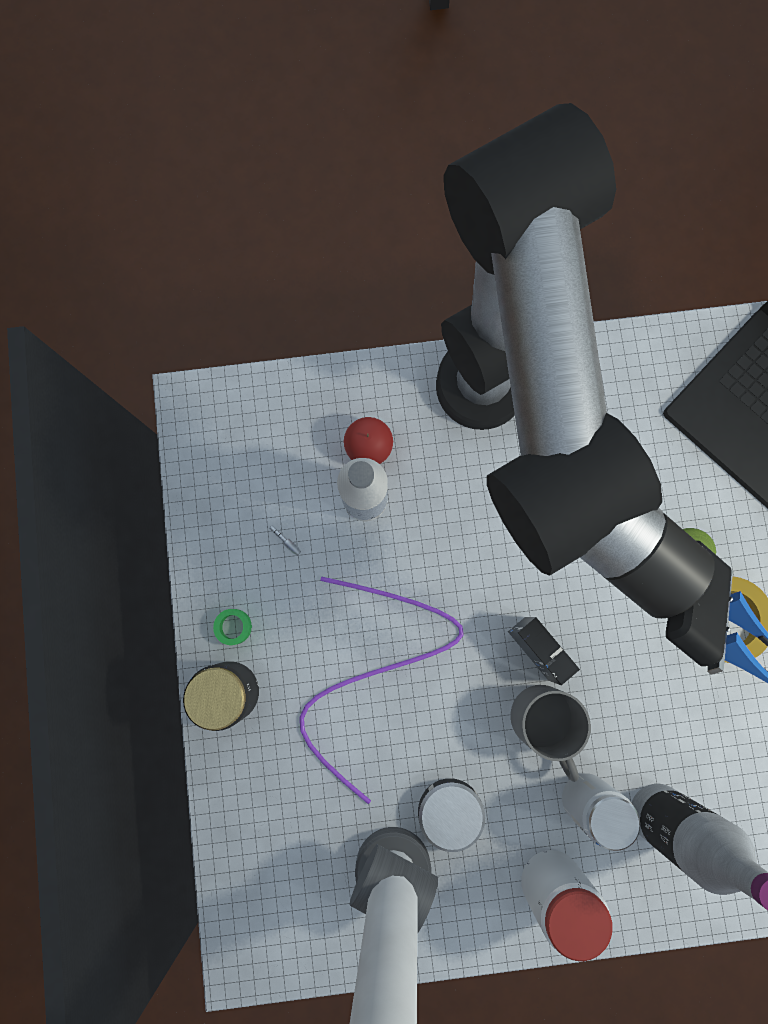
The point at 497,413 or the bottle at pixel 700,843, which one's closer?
Measured from the camera, the closer of the bottle at pixel 700,843 and the point at 497,413 is the bottle at pixel 700,843.
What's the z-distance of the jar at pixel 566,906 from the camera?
Seen from the camera, the jar at pixel 566,906 lies at a depth of 0.838 m.
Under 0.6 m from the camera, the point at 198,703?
nope
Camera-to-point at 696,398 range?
The distance between the lens and the point at 696,398 is 1.063 m.
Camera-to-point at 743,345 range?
From the lens, the point at 743,345 is about 1.073 m away.
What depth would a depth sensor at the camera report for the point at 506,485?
The point at 506,485 is at a depth of 0.594 m.
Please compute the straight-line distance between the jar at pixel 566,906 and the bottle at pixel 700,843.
distance from the jar at pixel 566,906 to the bottle at pixel 700,843 is roughly 0.163 m
